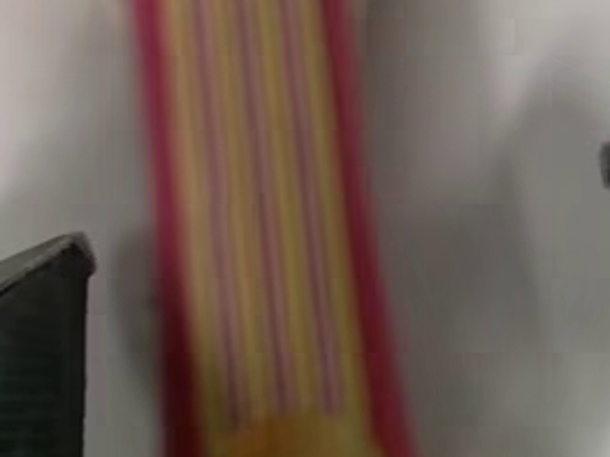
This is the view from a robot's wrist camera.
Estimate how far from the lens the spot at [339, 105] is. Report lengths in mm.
~102 millimeters
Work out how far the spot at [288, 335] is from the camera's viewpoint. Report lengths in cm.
~9.6 centimeters
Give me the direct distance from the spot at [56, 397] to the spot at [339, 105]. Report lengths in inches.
~1.7 inches
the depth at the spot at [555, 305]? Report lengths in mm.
~107 millimeters
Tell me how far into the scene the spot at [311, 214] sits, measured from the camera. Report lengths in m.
~0.099 meters
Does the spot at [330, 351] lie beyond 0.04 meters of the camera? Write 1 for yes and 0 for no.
1
